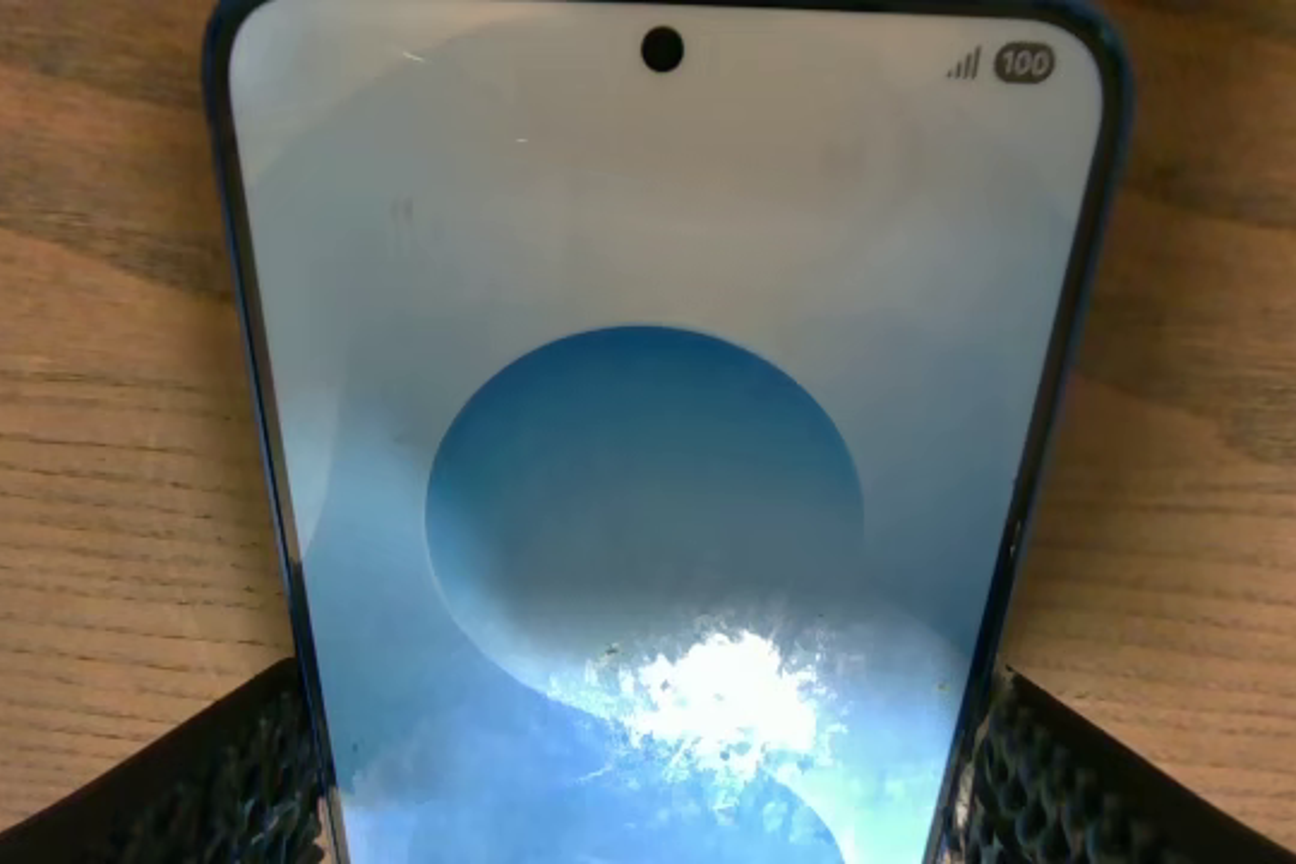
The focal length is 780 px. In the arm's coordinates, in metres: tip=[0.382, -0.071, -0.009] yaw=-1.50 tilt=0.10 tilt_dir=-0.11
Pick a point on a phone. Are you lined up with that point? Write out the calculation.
Phone: at (668, 243)
Going straight down, the gripper lands at: (642, 708)
Gap right in the picture ≈ 0.002 m
Gap up in the picture ≈ 0.057 m
Picture right, in the arm's axes = (cos(yaw), sin(yaw)) = (cos(-1.50), sin(-1.50)) = (0.071, -0.997)
Picture up, in the arm's axes = (-sin(yaw), cos(yaw)) = (0.997, 0.071)
Move = gap right * picture right + gap up * picture up = 0.002 * (0.071, -0.997) + 0.057 * (0.997, 0.071) = (0.057, 0.002) m
New position = tip + move = (0.382, -0.071) + (0.057, 0.002) = (0.439, -0.069) m
Distance to move = sqrt(0.057^2 + 0.002^2) = 0.057 m
Lined up (within 0.02 m)? 0.057 >= 0.02, so no
